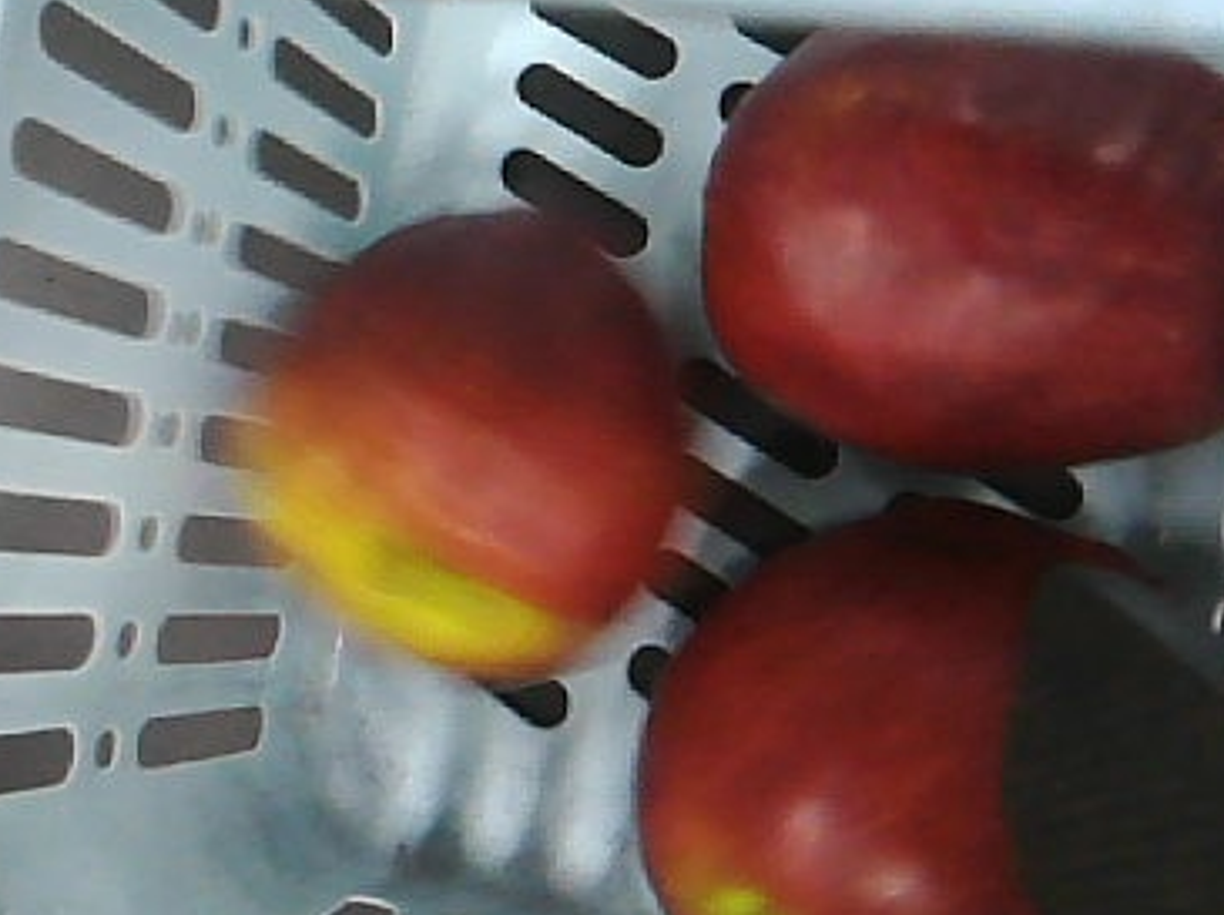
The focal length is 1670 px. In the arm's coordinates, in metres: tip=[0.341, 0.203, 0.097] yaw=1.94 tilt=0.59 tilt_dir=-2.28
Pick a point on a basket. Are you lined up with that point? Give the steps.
Basket: at (179, 866)
Where the gripper would land: (705, 604)
Gap right in the image ≈ -0.078 m
Gap up in the image ≈ -0.042 m
Image right, in the arm's axes = (cos(yaw), sin(yaw)) = (cos(1.94), sin(1.94)) = (-0.361, 0.933)
Image up, in the arm's axes = (-sin(yaw), cos(yaw)) = (-0.933, -0.361)
Move = gap right * image right + gap up * image up = -0.078 * (-0.361, 0.933) + (-0.042) * (-0.933, -0.361) = (0.067, -0.058) m
New position = tip + move = (0.341, 0.203) + (0.067, -0.058) = (0.408, 0.145) m
Distance to move = sqrt(0.067^2 + (-0.058)^2) = 0.089 m
Lined up (within 0.02 m)? 0.089 >= 0.02, so no
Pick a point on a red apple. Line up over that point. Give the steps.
Red apple: at (826, 742)
Where the gripper would land: (705, 604)
Gap right in the image ≈ 0.024 m
Gap up in the image ≈ -0.017 m
Image right, in the arm's axes = (cos(yaw), sin(yaw)) = (cos(1.94), sin(1.94)) = (-0.361, 0.933)
Image up, in the arm's axes = (-sin(yaw), cos(yaw)) = (-0.933, -0.361)
Move = gap right * image right + gap up * image up = 0.024 * (-0.361, 0.933) + (-0.017) * (-0.933, -0.361) = (0.007, 0.029) m
New position = tip + move = (0.341, 0.203) + (0.007, 0.029) = (0.348, 0.232) m
Distance to move = sqrt(0.007^2 + 0.029^2) = 0.030 m
Already lined up (within 0.02 m)? 0.030 >= 0.02, so no
